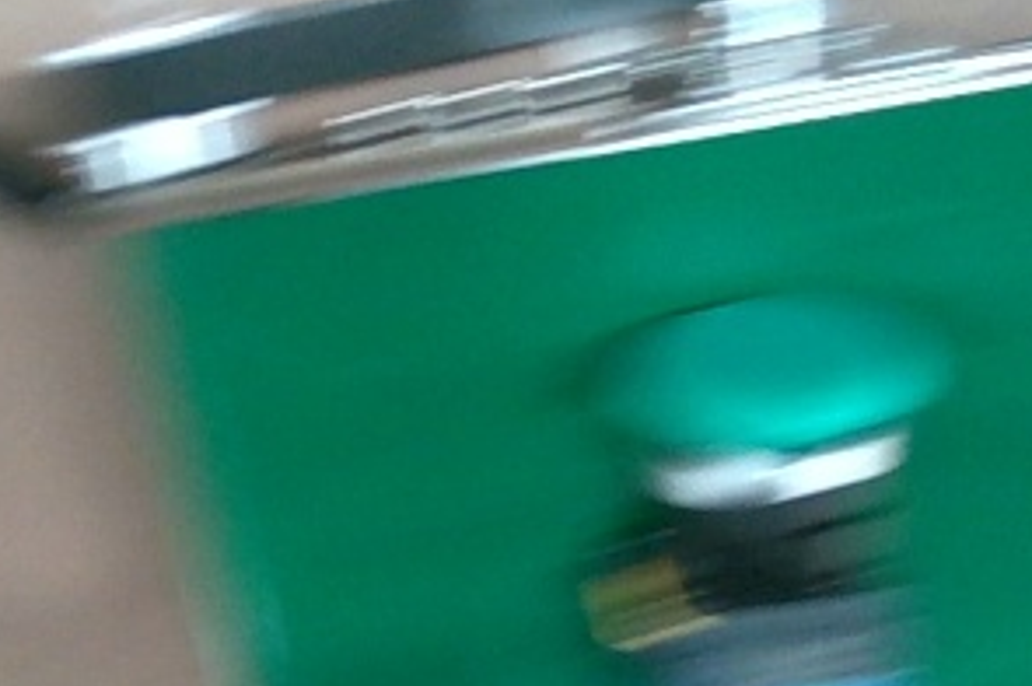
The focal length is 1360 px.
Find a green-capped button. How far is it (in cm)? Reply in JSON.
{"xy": [785, 372], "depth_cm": 21.0}
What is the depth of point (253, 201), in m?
0.201
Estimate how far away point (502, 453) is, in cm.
21.8
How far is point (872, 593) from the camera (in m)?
0.227
